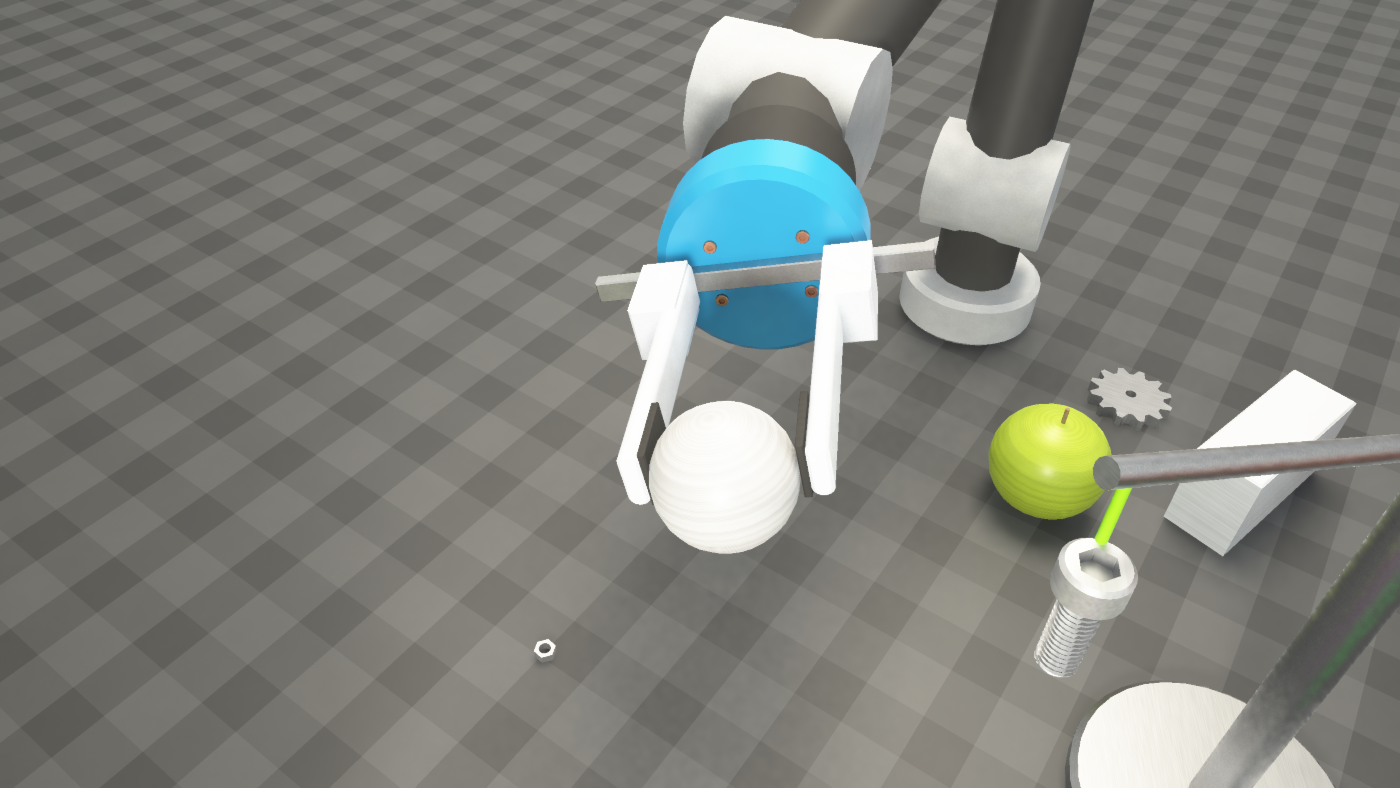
How far would I have to move to get from the nut located at column 542, row 646 to the ball located at column 724, row 477 in a straight line? In metres, please. A rough figure will do. Digits only.
Answer:
0.29
depth from camera for the nut located at column 542, row 646
In metres, please. A rough figure will do. Digits only.
Answer:
0.52
What's the camera depth reading for the spot at column 1241, row 333? In metres, please. A rough figure will do. Digits only.
Answer:
0.72
